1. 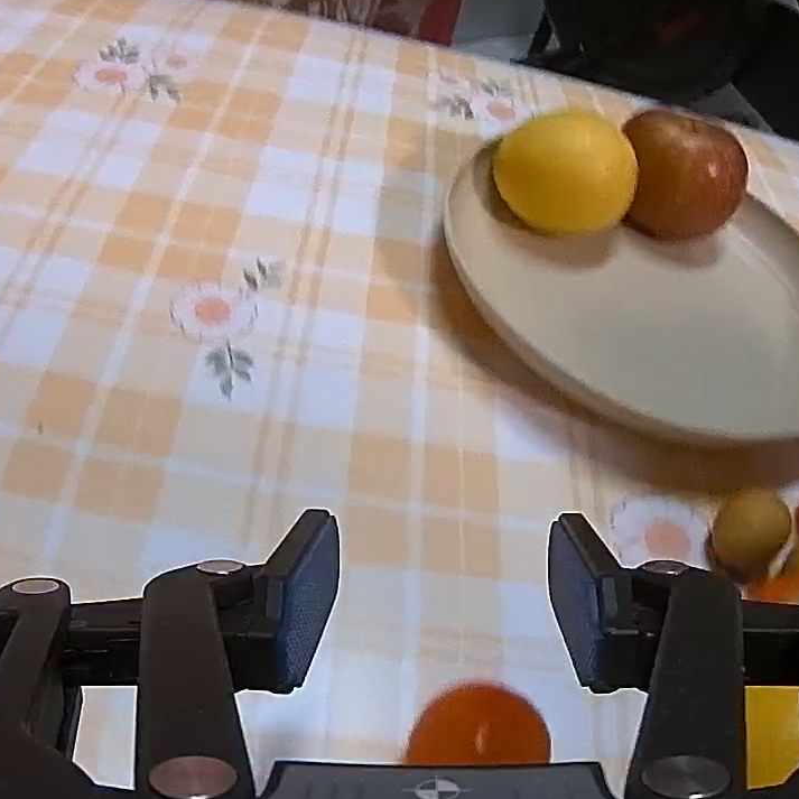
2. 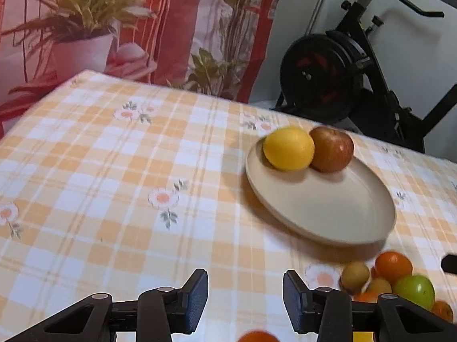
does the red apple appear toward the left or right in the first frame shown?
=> right
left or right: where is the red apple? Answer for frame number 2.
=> right
